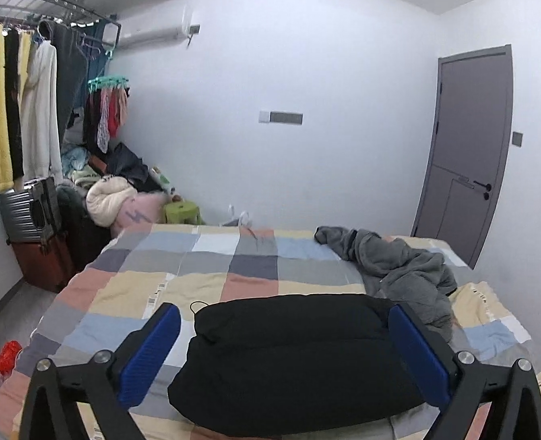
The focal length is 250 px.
(1) Determine the distance from the grey door at 472,148 to the point at 218,364. Use inches. Digits only.
Solution: 73.6
(2) Locate a black garment with one point.
Solution: 299,364
(3) Give the depth of the point at 113,217 relative to the camera. Use inches. Digits only.
Solution: 56.3
(4) Does the photo show a grey fleece garment? Reply YES or NO.
Solution: YES
(5) At which pixel can you see the patchwork bedspread, and how far away, in inches?
Solution: 242,266, 32.5 inches
(6) If I'm looking through this camera, how far away is the point at 121,217, in inches? Digits only.
Solution: 57.5
